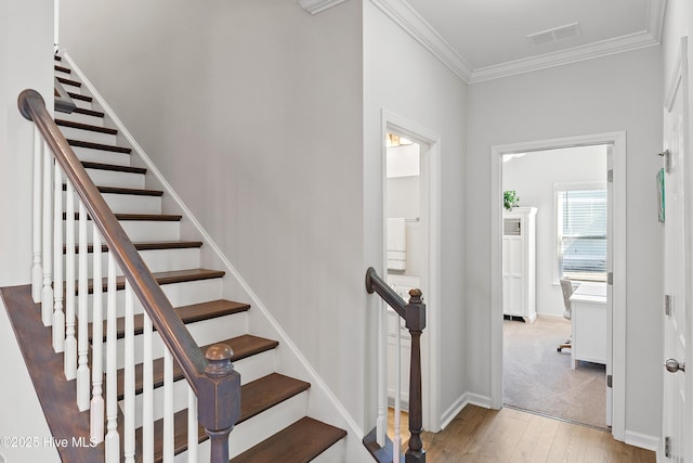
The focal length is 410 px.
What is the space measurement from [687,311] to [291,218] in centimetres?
187

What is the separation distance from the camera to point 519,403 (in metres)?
3.46

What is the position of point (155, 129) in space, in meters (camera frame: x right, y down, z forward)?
(-1.54, -0.82, 3.29)

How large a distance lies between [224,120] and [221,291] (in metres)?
1.16

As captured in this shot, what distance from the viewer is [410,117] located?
8.79 ft

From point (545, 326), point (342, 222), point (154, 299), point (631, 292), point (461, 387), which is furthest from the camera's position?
point (545, 326)

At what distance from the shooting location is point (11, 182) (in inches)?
64.3

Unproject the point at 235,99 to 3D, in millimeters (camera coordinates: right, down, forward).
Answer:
(-746, -888, 2742)

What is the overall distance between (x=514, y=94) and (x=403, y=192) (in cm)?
128

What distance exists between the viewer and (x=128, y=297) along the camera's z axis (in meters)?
1.29

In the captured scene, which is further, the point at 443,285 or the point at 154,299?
the point at 443,285

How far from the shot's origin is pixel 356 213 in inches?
86.4

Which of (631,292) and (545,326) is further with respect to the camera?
(545,326)

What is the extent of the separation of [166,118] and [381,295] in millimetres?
2267

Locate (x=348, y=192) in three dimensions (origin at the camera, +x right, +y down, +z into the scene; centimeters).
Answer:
(1, -21, 223)

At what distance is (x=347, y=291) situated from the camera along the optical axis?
226cm

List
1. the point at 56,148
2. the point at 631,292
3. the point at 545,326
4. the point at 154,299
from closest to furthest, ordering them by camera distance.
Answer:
the point at 154,299, the point at 56,148, the point at 631,292, the point at 545,326

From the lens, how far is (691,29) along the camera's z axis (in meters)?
1.32

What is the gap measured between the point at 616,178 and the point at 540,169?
4.09m

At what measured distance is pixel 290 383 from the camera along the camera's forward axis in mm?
2359

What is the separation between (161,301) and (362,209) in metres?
1.20

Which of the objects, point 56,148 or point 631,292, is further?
point 631,292

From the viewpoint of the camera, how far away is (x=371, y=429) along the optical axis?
2268 mm
